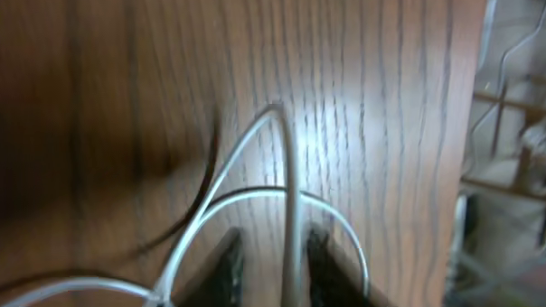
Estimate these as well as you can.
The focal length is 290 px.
(1) How far does the point at (252, 38) lie from the point of view of this shot?
Solution: ~4.6 in
(2) please estimate depth for the point at (37, 27)
Solution: ~3.6 in
(3) Depth check: is the point at (229, 91) in front of the point at (376, 258) from the camera's point of view? True or false?
Solution: true
(4) The point at (136, 298) — depth?
Solution: ~5.1 in
